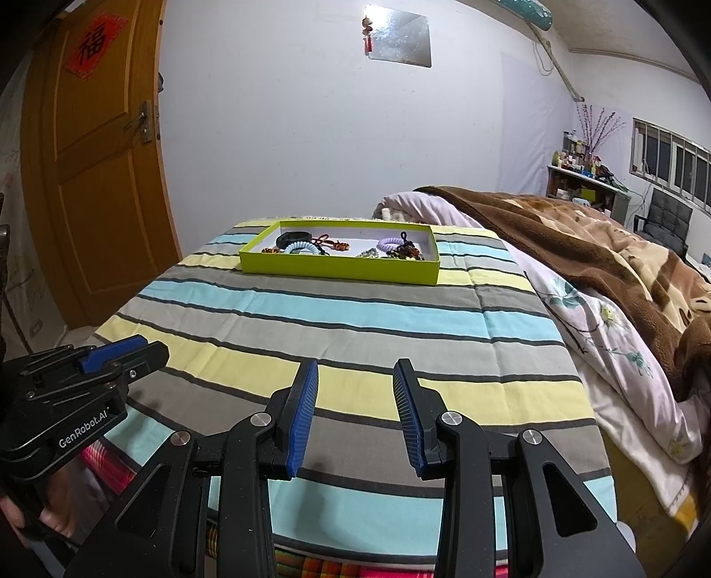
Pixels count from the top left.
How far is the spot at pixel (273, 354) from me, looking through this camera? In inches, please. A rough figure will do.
about 10 in
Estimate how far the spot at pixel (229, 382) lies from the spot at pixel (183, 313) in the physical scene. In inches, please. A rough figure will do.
about 6 in
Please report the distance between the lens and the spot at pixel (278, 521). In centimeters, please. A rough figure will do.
about 12 cm
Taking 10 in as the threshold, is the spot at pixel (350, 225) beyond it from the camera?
yep
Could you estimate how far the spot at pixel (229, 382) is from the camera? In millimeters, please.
about 210 mm
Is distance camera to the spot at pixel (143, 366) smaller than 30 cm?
yep
